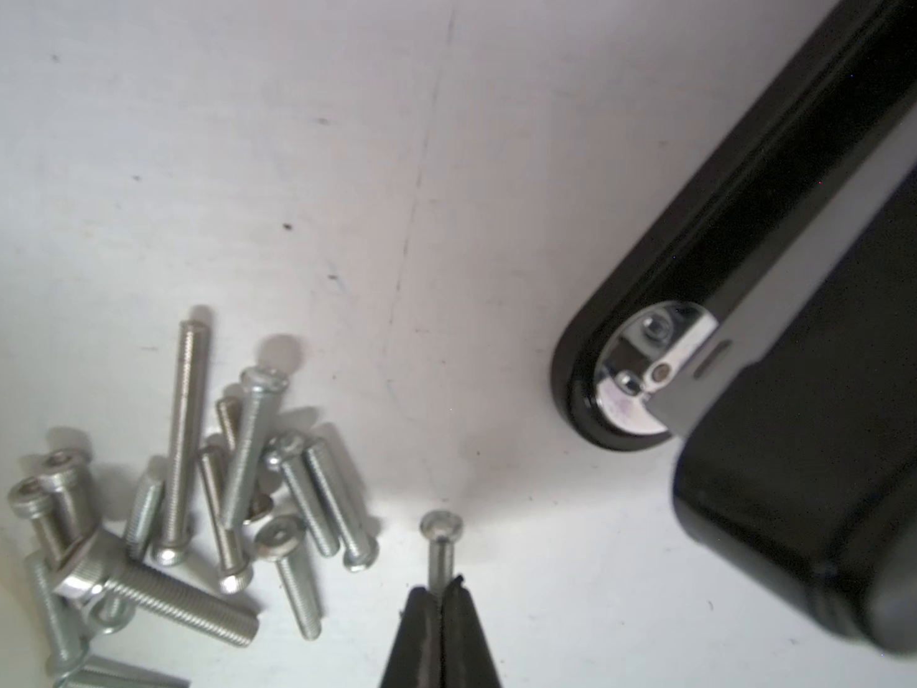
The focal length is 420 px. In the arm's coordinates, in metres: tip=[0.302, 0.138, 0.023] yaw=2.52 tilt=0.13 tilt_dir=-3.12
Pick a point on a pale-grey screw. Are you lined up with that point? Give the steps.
Pale-grey screw: pixel (362, 548)
Going straight down, the gripper lands at: (424, 558)
Gap right in the picture ≈ -0.015 m
Gap up in the picture ≈ 0.004 m
Picture right, in the arm's axes = (cos(yaw), sin(yaw)) = (cos(2.52), sin(2.52)) = (-0.813, 0.582)
Picture up, in the arm's axes = (-sin(yaw), cos(yaw)) = (-0.582, -0.813)
Move = gap right × picture right + gap up × picture up = -0.015 × (-0.813, 0.582) + 0.004 × (-0.582, -0.813) = (0.010, -0.012) m
Goal = tip + move = (0.302, 0.138) + (0.010, -0.012) = (0.312, 0.126) m
Distance to move = √(0.010² + (-0.012)²) = 0.016 m
Lined up (within 0.02 m)? 0.016 < 0.02, so yes
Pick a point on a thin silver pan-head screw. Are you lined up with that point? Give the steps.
Thin silver pan-head screw: pixel (172, 546)
Going straight down, the gripper lands at: (424, 558)
Gap right in the picture ≈ -0.060 m
Gap up in the picture ≈ 0.009 m
Picture right, in the arm's axes = (cos(yaw), sin(yaw)) = (cos(2.52), sin(2.52)) = (-0.813, 0.582)
Picture up, in the arm's axes = (-sin(yaw), cos(yaw)) = (-0.582, -0.813)
Move = gap right × picture right + gap up × picture up = -0.060 × (-0.813, 0.582) + 0.009 × (-0.582, -0.813) = (0.044, -0.042) m
Goal = tip + move = (0.302, 0.138) + (0.044, -0.042) = (0.346, 0.096) m
Distance to move = √(0.044² + (-0.042)²) = 0.061 m
Lined up (within 0.02 m)? 0.061 ≥ 0.02, so no
